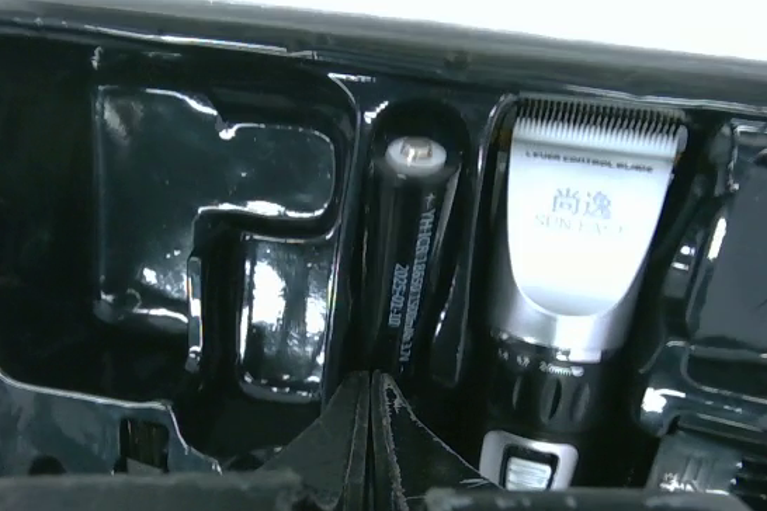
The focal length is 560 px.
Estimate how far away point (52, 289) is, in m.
0.173
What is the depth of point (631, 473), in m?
0.145
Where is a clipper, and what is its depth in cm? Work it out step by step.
Position in the image: (585, 169)
Endpoints: (491, 274), (633, 310)
Apparent span = √((633 - 491)² + (310 - 274)²) = 146 px
Actual span ≈ 3.5 cm
Depth = focal length · actual span / apparent span = 560 · 3.5 / 146 = 13.4 cm
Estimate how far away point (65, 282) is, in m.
0.178
